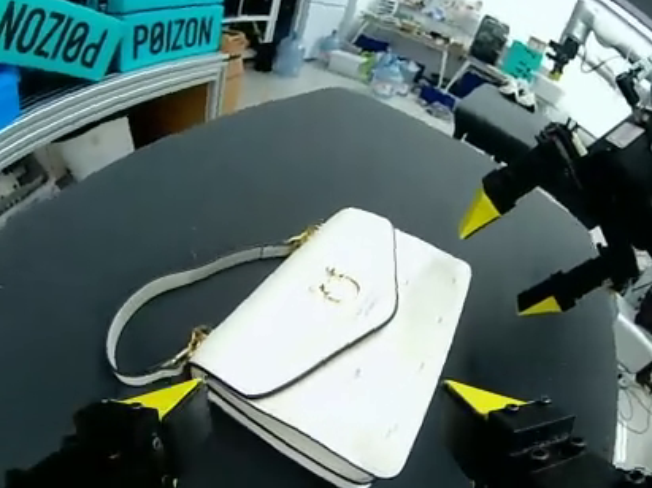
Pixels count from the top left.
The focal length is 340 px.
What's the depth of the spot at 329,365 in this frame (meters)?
Depth: 0.189 m.

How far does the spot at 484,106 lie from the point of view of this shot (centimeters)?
I'd estimate 110.5 cm.

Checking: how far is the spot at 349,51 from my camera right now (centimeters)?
Roughly 383.0 cm from the viewpoint.

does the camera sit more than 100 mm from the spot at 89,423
no

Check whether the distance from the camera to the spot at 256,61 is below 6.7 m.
yes

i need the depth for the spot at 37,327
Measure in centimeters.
It's 19.4 cm away.

